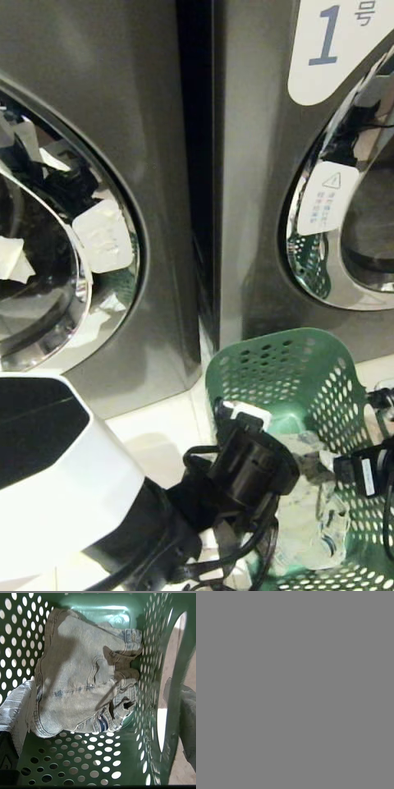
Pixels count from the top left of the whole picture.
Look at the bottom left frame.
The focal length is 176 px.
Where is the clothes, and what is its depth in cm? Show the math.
Location: (82, 683)
Opposite edges: (80, 732), (92, 623)
Size in pixels = √((92 - 80)² + (732 - 623)²) = 110 px
Actual size ≈ 23.2 cm
Depth = focal length · actual size / size in pixels = 176 · 23.2 / 110 = 37.1 cm
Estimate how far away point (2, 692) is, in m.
0.23
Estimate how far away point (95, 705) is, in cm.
36.2
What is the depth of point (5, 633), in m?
0.23
